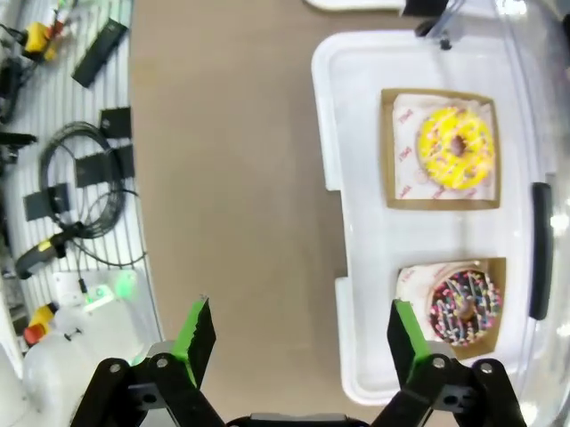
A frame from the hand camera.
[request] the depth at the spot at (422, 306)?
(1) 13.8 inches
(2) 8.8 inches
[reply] (1)
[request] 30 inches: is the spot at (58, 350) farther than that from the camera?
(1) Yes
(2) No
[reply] (2)
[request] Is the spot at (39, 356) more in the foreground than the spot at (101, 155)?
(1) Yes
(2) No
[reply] (1)
